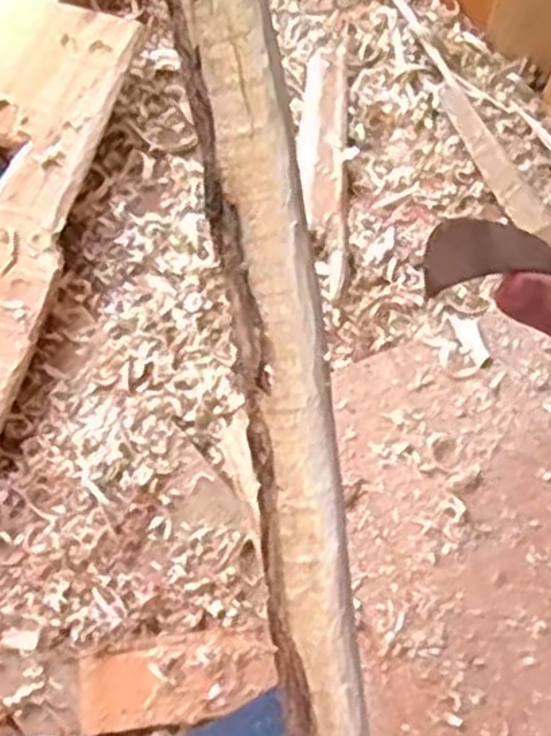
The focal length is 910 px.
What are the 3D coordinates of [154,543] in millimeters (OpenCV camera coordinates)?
(-73, 106, 564)

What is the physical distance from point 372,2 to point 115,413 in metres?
0.345

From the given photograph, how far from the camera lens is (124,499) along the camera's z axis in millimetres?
569

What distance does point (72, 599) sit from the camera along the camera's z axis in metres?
0.557

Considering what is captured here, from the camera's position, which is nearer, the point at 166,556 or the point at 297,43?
the point at 166,556

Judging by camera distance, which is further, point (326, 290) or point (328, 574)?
point (326, 290)

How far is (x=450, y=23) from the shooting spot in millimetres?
637

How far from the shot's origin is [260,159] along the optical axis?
0.258 metres

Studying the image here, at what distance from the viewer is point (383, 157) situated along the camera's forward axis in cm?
61.5

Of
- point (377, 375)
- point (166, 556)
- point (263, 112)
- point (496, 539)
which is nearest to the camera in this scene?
point (263, 112)

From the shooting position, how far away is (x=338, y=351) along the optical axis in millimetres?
587

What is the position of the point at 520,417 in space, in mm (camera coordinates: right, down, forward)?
(107, 21, 393)

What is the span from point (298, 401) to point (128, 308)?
36.3 centimetres

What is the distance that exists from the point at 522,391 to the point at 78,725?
0.323 metres

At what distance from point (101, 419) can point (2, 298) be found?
0.320 feet

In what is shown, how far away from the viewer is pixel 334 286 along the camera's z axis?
0.593m

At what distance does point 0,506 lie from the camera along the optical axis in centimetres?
57.1

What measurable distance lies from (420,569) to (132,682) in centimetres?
24.5

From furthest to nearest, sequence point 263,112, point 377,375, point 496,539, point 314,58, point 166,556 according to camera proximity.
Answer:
point 314,58 > point 166,556 > point 377,375 > point 496,539 > point 263,112

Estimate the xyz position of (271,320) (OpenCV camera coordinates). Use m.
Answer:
(-0.001, -0.014, 0.259)

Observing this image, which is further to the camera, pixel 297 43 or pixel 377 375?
pixel 297 43

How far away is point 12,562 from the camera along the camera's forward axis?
565 mm

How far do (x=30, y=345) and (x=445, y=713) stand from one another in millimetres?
349
